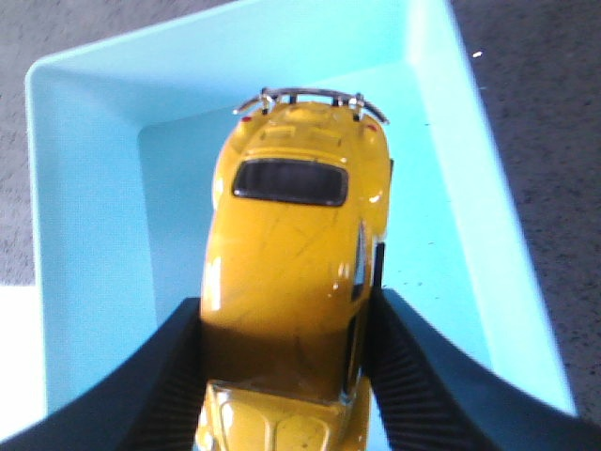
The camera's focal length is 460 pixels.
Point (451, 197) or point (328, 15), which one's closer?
point (328, 15)
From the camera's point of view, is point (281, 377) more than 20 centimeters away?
no
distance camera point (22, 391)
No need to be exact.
around 36 centimeters
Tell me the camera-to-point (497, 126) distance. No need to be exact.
around 31 centimeters
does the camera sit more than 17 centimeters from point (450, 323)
yes
